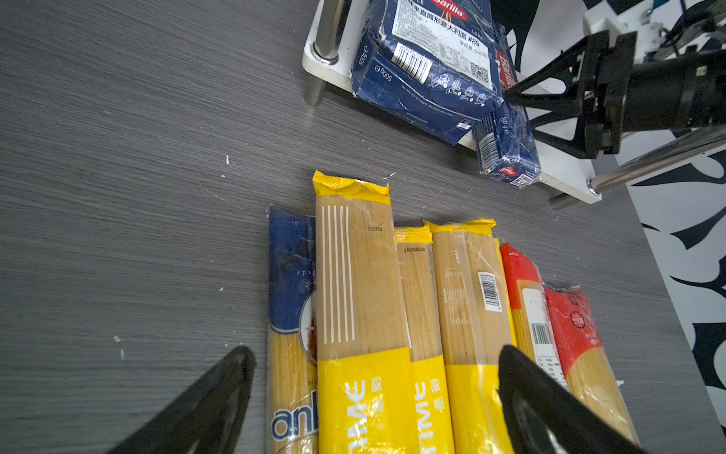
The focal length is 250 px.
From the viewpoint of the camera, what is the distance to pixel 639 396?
39.4 centimetres

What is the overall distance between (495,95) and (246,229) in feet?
0.89

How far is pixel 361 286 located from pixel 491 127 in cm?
23.4

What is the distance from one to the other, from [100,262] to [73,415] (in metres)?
0.09

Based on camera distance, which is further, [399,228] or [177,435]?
[399,228]

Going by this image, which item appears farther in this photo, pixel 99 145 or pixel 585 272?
pixel 585 272

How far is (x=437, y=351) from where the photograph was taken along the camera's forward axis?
24.6 centimetres

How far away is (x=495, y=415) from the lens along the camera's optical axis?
227mm

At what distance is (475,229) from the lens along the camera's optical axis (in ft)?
1.00

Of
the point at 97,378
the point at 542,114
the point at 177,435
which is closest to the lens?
the point at 177,435

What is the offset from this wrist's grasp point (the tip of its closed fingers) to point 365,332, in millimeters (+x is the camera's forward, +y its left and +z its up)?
(117, 5, -39)

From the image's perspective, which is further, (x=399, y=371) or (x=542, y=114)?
(x=542, y=114)

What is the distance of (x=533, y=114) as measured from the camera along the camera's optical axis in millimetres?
340

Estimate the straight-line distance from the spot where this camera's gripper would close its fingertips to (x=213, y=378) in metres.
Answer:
0.05

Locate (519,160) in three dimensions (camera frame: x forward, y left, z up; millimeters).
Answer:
(285, -164, 59)

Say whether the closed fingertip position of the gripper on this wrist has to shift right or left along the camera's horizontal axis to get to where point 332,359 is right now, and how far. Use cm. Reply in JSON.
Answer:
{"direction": "left", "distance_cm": 2.9}

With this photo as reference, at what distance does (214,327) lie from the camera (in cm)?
20.8

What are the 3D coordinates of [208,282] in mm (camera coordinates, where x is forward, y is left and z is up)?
(216, 140, -52)

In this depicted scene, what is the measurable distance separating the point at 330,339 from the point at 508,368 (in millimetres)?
145

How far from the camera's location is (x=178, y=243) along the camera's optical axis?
21.7 cm

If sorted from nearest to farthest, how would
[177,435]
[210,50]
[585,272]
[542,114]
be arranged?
[177,435] < [210,50] < [542,114] < [585,272]

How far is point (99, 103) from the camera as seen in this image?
8.95 inches

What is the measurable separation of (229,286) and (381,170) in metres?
0.21

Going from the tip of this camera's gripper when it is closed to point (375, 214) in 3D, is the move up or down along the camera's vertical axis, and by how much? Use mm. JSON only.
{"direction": "up", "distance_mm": 54}

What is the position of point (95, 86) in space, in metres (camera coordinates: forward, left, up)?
(0.231, 0.252, 0.111)

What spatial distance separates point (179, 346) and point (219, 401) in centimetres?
15.4

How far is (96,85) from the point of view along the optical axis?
9.09 inches
